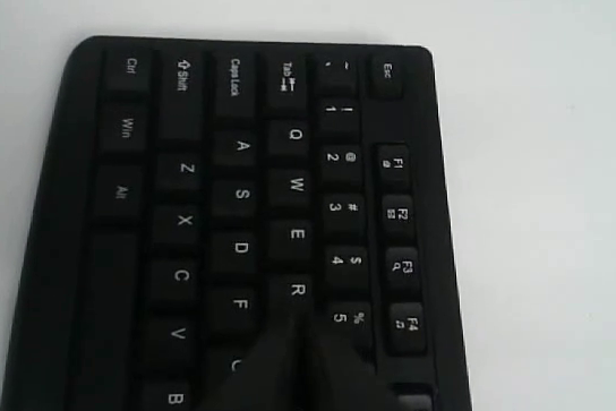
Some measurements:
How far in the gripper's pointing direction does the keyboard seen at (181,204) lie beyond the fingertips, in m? 0.077 m ahead.
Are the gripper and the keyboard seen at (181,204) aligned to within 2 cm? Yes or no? no
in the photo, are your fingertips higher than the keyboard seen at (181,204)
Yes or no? No.
